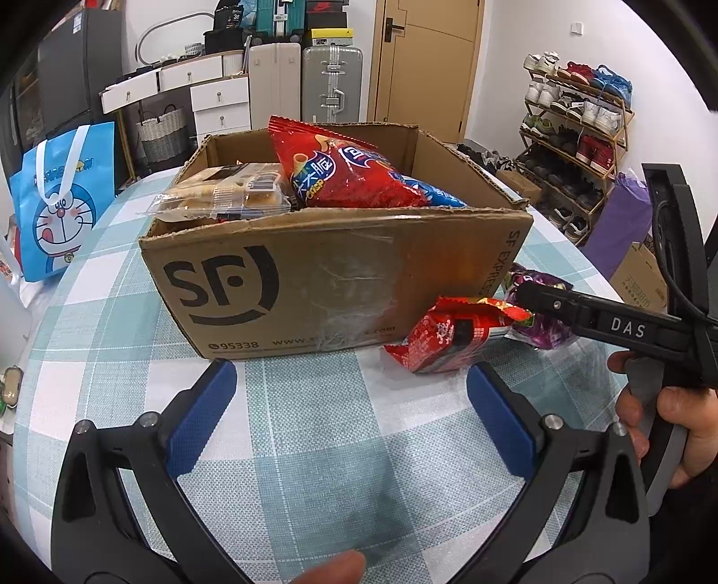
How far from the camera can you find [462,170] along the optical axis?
0.582ft

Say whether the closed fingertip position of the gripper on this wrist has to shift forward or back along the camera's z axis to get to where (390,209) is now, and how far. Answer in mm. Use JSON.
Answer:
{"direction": "back", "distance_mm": 21}

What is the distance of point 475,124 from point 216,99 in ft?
6.941

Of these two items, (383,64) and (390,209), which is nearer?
(390,209)

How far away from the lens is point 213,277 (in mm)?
112

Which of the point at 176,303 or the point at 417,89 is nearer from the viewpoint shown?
the point at 176,303

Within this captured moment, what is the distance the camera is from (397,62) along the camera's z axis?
5.338 ft

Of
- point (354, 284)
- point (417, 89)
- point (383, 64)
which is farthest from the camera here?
point (417, 89)

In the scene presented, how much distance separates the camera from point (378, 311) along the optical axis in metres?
0.152

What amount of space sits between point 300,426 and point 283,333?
0.180ft

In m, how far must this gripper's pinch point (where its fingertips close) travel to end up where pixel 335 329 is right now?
0.029

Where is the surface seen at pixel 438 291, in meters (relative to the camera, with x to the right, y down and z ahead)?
(0.049, 0.006, 0.150)

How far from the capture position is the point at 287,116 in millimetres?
1388

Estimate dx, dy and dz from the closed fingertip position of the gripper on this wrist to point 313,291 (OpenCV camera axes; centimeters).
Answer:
(-1.7, -3.0, 0.0)

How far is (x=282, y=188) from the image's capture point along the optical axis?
0.119 metres

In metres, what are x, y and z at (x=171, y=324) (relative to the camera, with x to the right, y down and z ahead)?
(-0.140, 0.034, 0.180)

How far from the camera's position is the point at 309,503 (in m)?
0.108

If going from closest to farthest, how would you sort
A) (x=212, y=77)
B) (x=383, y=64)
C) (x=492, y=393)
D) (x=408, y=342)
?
(x=492, y=393) < (x=408, y=342) < (x=212, y=77) < (x=383, y=64)

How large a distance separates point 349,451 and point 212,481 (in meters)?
0.081

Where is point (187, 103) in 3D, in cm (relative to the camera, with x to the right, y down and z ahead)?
(-115.8, -125.7, 139.5)

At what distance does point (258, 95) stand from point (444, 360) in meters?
1.656

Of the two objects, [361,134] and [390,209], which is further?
[361,134]

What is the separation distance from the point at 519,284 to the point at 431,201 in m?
0.089

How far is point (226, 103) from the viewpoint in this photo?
4.025 feet

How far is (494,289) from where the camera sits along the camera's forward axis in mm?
166

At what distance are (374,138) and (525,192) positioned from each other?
1387mm

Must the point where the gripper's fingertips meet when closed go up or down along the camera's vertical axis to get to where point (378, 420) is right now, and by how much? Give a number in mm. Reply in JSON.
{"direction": "down", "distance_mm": 46}
